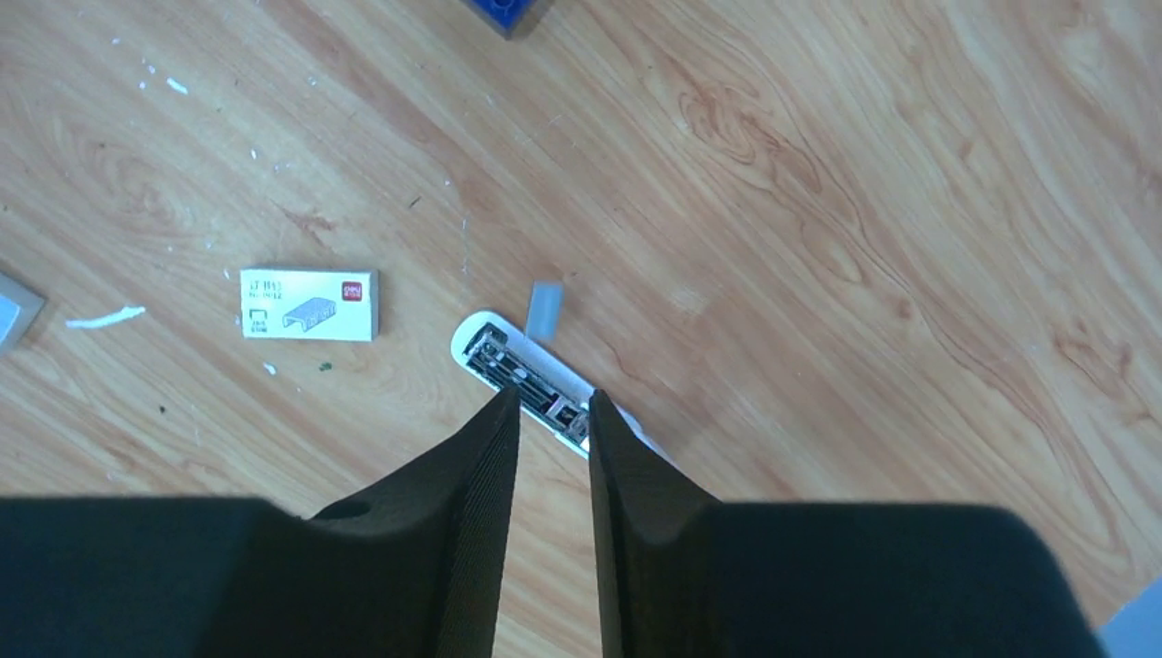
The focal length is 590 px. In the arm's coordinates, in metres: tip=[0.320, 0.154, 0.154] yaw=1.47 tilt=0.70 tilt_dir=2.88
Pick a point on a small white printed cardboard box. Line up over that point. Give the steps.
Small white printed cardboard box: pixel (308, 305)
Going straight down, the gripper lands at: (526, 315)
Error right in the image: about -0.094 m
Error up in the image: about 0.010 m
Image right, in the arm's axes = (cos(yaw), sin(yaw)) = (cos(1.47), sin(1.47)) = (0.101, 0.995)
Image up, in the arm's axes = (-sin(yaw), cos(yaw)) = (-0.995, 0.101)
Move = error right * image right + error up * image up = -0.094 * (0.101, 0.995) + 0.010 * (-0.995, 0.101) = (-0.019, -0.093) m
Target = tip + move = (0.320, 0.154) + (-0.019, -0.093) = (0.301, 0.061) m
Length of the move = sqrt((-0.019)^2 + (-0.093)^2) = 0.095 m
Lined up already (within 0.02 m)? 0.095 >= 0.02, so no
